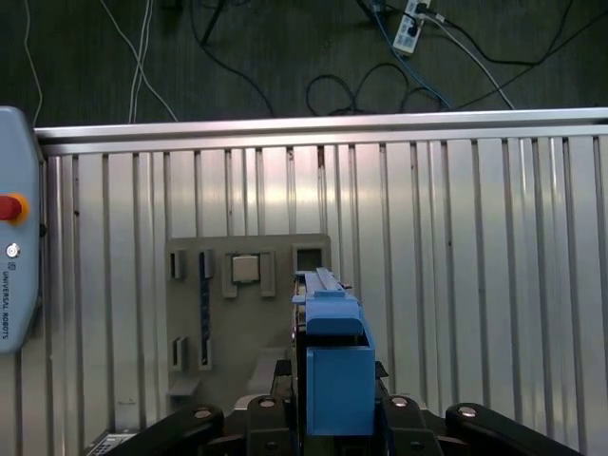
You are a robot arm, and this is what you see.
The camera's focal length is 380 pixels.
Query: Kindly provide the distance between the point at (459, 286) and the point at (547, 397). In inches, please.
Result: 7.2 in.
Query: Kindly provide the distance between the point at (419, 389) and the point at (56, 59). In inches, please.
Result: 62.8 in.
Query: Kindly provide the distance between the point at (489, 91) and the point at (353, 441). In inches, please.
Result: 59.5 in.
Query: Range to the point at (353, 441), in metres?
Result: 0.116 m.
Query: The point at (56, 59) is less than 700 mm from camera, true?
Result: No.
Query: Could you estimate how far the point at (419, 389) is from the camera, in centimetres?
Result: 47.8 cm.
